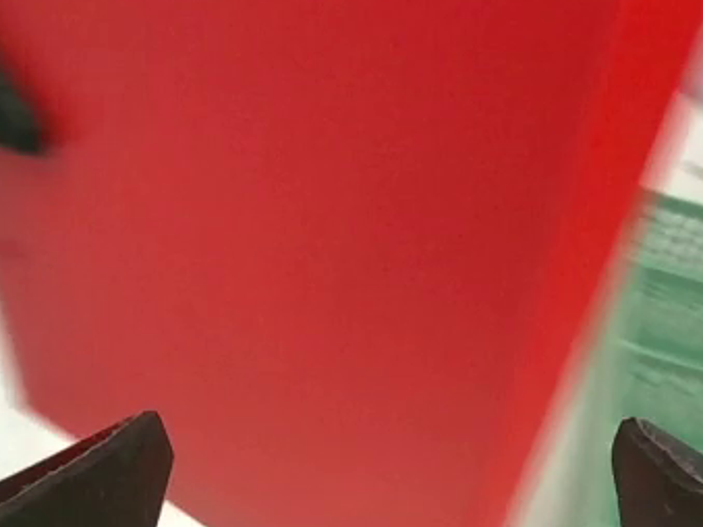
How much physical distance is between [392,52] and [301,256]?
6.5 centimetres

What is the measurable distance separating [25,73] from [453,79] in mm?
147

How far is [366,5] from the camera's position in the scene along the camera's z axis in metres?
0.164

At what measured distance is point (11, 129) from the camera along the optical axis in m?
0.262

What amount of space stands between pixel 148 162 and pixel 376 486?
11.6 centimetres

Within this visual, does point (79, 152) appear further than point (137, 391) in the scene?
No

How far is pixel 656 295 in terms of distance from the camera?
0.604 metres

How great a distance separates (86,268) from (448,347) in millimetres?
148

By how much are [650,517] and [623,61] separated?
0.077 m

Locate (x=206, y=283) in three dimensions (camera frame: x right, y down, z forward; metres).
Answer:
(-0.042, 0.006, 0.245)

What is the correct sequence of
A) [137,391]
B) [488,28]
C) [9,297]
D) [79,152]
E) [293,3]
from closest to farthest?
1. [488,28]
2. [293,3]
3. [79,152]
4. [137,391]
5. [9,297]

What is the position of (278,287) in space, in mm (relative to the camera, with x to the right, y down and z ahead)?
(-19, 7, 225)

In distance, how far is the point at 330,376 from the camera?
0.230 meters

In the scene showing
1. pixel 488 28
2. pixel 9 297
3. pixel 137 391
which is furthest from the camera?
pixel 9 297

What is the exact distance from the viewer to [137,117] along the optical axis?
0.747 ft

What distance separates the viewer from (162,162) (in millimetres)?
231

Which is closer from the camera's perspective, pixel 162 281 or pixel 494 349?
pixel 494 349

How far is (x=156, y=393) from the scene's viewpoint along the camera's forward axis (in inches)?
11.97

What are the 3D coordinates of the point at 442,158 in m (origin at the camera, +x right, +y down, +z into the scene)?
(0.019, -0.021, 0.170)

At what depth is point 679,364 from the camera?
598mm

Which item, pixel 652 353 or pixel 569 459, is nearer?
pixel 569 459

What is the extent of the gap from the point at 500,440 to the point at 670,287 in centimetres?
47.6

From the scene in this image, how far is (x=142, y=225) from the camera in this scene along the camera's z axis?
9.95 inches
